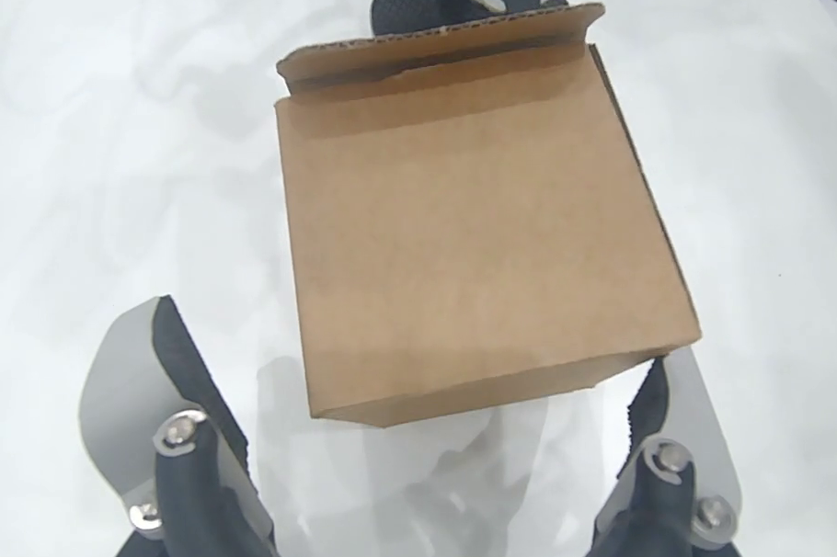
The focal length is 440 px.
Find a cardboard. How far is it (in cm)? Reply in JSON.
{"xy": [478, 240], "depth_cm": 9.7}
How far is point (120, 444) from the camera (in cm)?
7.9
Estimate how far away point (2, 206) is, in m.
0.194
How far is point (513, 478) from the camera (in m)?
0.157
